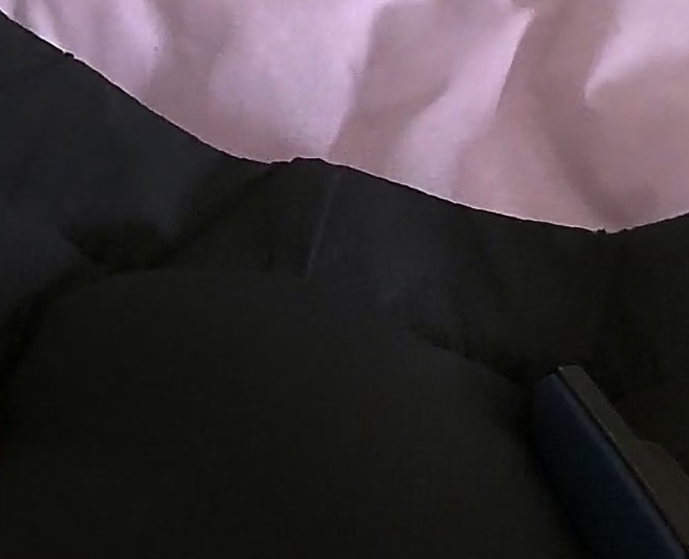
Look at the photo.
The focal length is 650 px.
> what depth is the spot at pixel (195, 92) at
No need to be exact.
17 cm
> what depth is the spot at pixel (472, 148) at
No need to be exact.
18 cm
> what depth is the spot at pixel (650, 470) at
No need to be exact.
9 cm
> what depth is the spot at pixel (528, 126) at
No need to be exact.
19 cm
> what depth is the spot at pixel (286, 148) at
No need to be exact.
17 cm
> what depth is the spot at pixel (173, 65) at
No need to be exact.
18 cm
